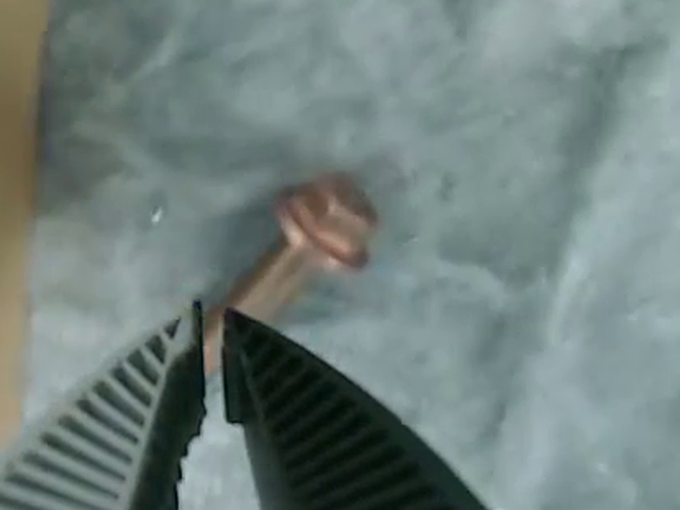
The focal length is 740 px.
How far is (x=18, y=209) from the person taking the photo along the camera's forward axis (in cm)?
14.9

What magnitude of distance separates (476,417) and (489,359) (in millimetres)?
13

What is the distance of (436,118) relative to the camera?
0.446 feet

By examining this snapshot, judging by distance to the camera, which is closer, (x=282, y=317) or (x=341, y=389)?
(x=341, y=389)

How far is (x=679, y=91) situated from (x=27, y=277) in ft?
0.435

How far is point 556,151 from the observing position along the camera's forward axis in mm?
135

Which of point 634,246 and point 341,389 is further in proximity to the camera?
point 634,246

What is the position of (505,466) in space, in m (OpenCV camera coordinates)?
(0.034, 0.043, 0.155)

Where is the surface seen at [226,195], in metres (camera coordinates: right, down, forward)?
(-0.022, -0.012, 0.145)

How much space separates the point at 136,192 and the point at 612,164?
90 mm

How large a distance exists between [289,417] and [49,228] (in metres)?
0.080

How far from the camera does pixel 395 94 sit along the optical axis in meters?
0.135

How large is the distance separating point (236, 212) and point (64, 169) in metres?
0.037

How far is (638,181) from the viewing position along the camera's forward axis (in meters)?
0.136

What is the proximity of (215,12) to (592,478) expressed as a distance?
118 mm

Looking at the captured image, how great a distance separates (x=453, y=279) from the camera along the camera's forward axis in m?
0.146

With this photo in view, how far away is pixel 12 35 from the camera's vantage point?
13.4 cm

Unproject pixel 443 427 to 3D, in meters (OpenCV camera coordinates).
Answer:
(0.021, 0.036, 0.156)

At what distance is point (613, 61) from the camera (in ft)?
0.429

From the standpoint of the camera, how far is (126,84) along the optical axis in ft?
0.461
